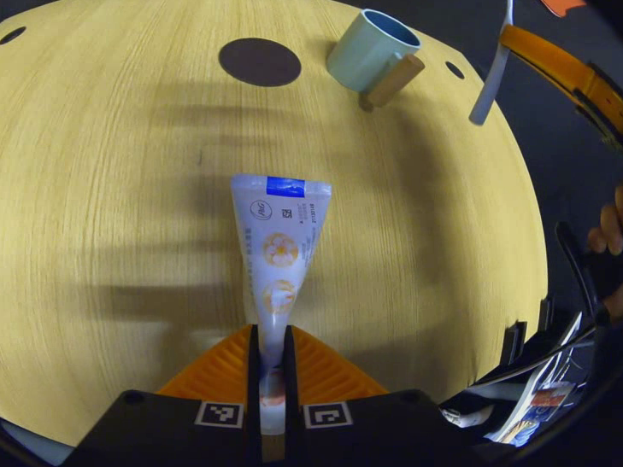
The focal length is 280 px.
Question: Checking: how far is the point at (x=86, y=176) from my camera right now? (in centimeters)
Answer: 16.4 centimeters.

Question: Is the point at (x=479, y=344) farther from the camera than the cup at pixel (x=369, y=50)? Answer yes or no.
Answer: yes

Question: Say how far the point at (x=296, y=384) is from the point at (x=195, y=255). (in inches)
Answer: About 5.3 inches.

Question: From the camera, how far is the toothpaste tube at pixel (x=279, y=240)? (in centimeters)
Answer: It's roughly 13.3 centimeters from the lens.

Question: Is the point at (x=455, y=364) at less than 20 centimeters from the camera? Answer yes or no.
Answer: no

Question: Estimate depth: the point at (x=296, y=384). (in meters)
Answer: 0.094 meters or so.

